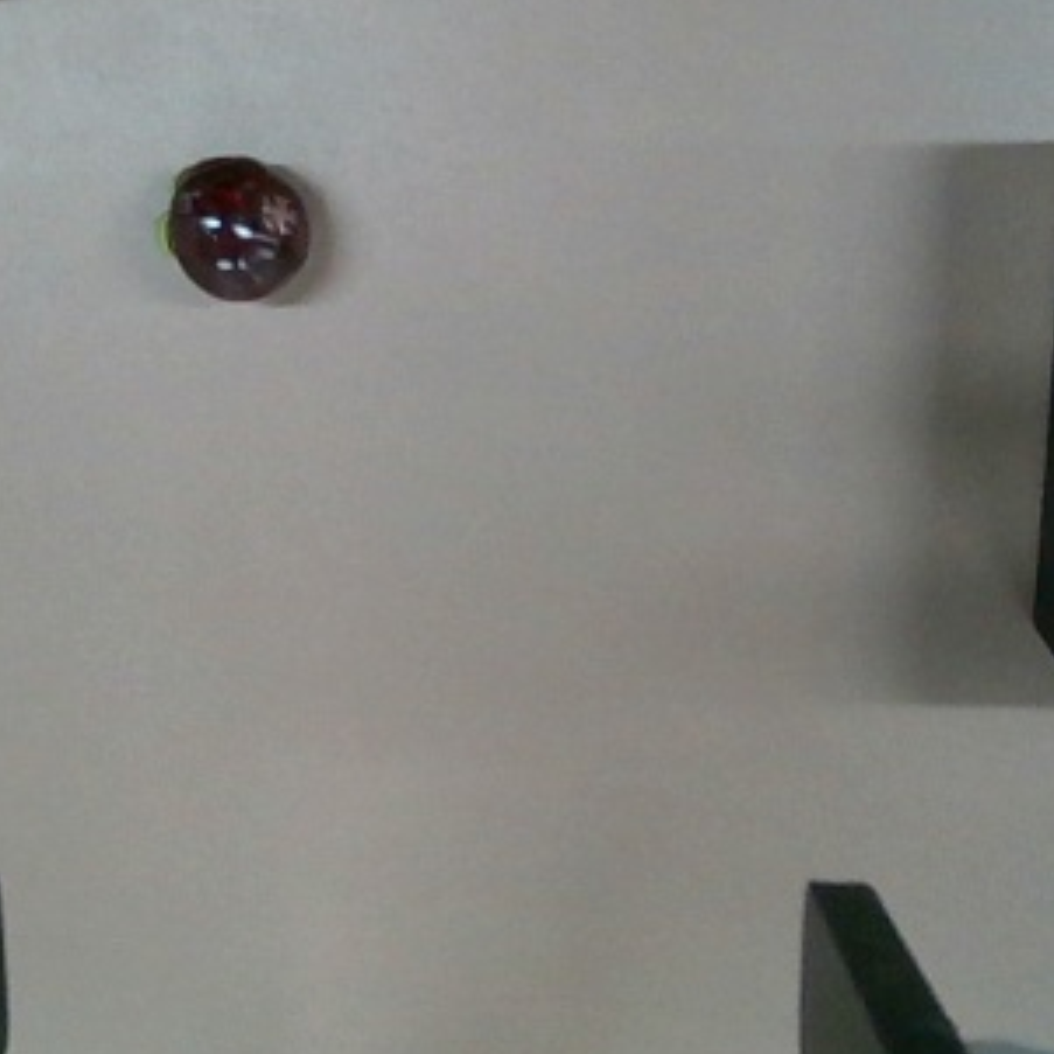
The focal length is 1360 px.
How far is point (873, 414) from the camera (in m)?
0.605
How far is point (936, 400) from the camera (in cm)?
60.2
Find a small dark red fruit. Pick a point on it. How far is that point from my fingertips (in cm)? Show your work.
Where the fingertips would meet: at (402, 951), depth ≈ 16.4 cm
Small dark red fruit: at (239, 229), depth ≈ 55.9 cm
Forward = object depth − fingertip depth = 55.9 − 16.4 = 39.5 cm
Right of the fingertips ≈ -9.2 cm
Down from the fingertips ≈ -14.8 cm
Distance = √(forward² + right² + down²) = √(39.5² + (-9.2)² + (-14.8)²) = 43.2 cm
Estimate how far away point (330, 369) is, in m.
0.616
